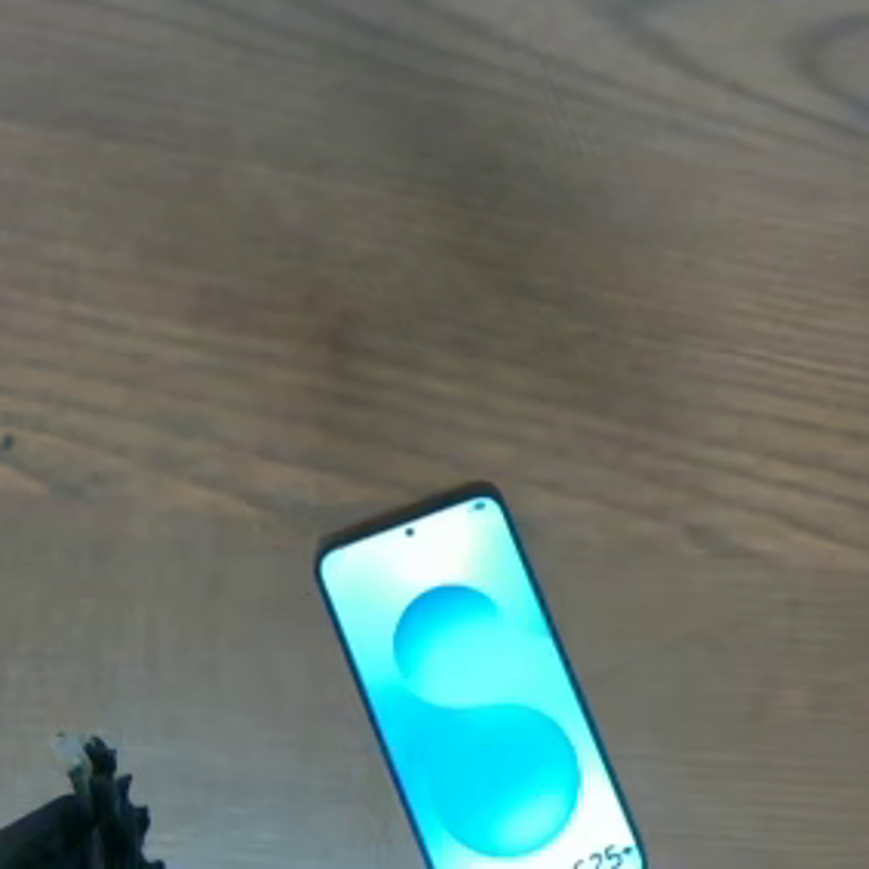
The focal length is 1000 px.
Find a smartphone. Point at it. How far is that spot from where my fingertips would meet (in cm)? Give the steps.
Where the fingertips would meet: at (537, 865), depth ≈ 9.5 cm
Smartphone: at (495, 756), depth ≈ 36.5 cm
Forward = object depth − fingertip depth = 36.5 − 9.5 = 27.0 cm
Right of the fingertips ≈ -1.8 cm
Down from the fingertips ≈ 5.6 cm
Total distance = √(forward² + right² + down²) = √(27.0² + (-1.8)² + 5.6²) = 27.6 cm
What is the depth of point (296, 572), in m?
0.371
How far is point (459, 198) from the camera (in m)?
0.416
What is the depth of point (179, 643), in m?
0.357
